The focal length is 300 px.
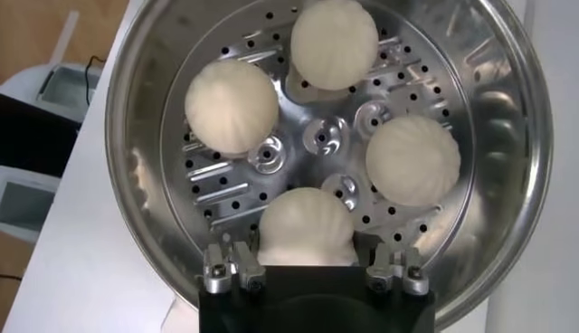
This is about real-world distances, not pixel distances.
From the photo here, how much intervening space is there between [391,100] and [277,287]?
0.20 metres

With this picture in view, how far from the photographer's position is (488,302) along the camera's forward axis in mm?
395

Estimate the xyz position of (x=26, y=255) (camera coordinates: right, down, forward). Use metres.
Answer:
(-0.892, 0.294, 0.985)

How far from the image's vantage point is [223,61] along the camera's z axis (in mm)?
234

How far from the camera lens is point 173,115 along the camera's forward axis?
25.9cm

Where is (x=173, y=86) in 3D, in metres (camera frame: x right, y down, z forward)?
(-0.104, -0.071, 0.257)

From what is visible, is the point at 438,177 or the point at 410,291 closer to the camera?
the point at 410,291

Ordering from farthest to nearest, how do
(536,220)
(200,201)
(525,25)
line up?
(525,25) → (200,201) → (536,220)

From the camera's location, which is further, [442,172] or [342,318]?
[442,172]

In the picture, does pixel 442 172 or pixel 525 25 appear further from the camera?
pixel 525 25

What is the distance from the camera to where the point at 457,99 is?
0.877ft

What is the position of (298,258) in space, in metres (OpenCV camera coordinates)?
(0.005, 0.070, 0.229)

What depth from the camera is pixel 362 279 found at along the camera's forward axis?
0.516ft

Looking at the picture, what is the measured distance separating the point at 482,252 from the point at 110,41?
4.797 feet

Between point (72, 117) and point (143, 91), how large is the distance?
33.67 inches

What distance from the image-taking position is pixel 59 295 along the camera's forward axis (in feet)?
1.23

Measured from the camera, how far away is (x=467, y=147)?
10.30 inches

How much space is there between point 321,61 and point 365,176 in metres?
0.11

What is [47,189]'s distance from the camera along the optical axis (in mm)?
863

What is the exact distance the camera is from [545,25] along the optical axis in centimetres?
41.8

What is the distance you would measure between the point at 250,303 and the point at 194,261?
0.12m

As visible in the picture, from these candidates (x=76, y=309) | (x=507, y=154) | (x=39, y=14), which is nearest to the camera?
(x=507, y=154)

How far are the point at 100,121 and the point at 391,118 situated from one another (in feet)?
1.26
